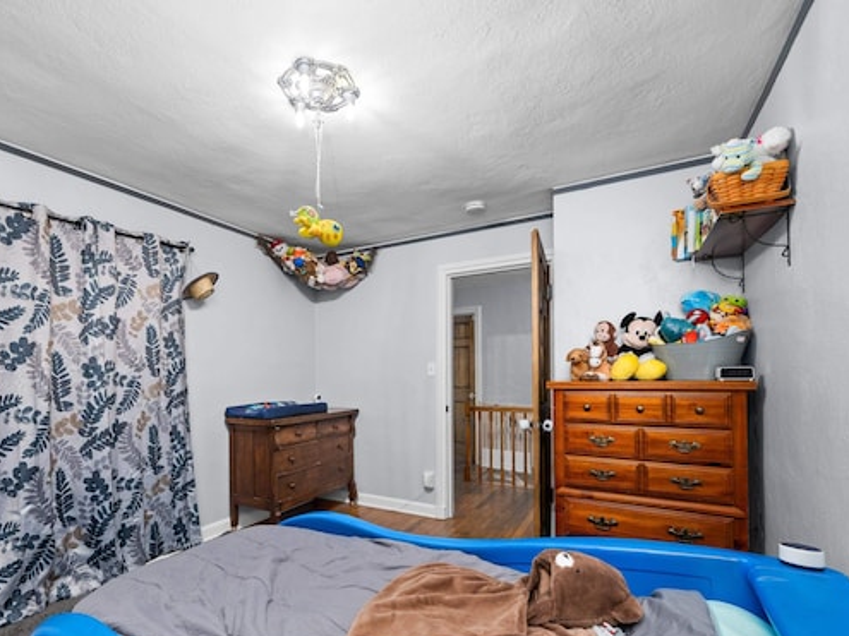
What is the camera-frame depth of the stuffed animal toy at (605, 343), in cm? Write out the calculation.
Edges: (605, 320), (609, 362)
Actual size across the line of sight: about 23.0 cm
Size in pixels = sqrt((609 - 605)^2 + (362 - 320)^2) = 42 px
Focal length: about 420 px
Depth = focal length * actual size / size in pixels = 420 * 23.0 / 42 = 230.0 cm
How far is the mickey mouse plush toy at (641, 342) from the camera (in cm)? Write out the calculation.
Edges: (635, 312), (635, 380)
Actual size across the line of sight: about 34.7 cm
Size in pixels = 380 - 312 = 68 px
Depth = focal length * actual size / size in pixels = 420 * 34.7 / 68 = 214.3 cm
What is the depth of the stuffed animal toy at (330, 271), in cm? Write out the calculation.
Edges: (332, 251), (332, 286)
Actual size across the line of sight: about 30.6 cm
Size in pixels = 286 - 251 = 35 px
Depth = focal length * actual size / size in pixels = 420 * 30.6 / 35 = 367.2 cm
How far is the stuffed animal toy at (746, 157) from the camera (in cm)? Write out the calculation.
Edges: (710, 163), (791, 140)
Actual size across the line of sight: about 28.5 cm
Size in pixels = sqrt((791 - 710)^2 + (163 - 140)^2) = 84 px
Depth = focal length * actual size / size in pixels = 420 * 28.5 / 84 = 142.5 cm
